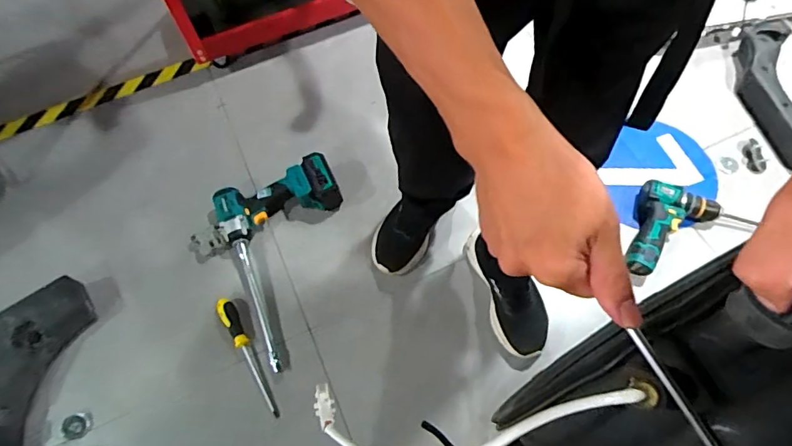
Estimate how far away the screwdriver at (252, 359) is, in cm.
90.0
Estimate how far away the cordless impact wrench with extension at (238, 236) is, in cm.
96.4
